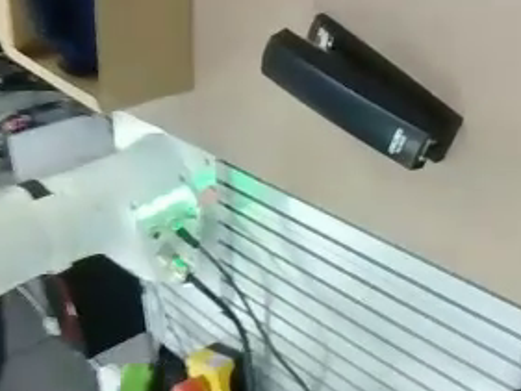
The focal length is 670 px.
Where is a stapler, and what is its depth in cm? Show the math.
Position in the image: (360, 93)
Edge pixels: (276, 31), (445, 152)
Size in pixels = sqrt((445 - 276)^2 + (152 - 31)^2) = 208 px
Real size: about 11.9 cm
Distance = focal length * real size / size in pixels = 670 * 11.9 / 208 = 38.3 cm
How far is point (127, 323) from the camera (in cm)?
226.2
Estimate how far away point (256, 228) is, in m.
0.783
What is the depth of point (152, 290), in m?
1.035
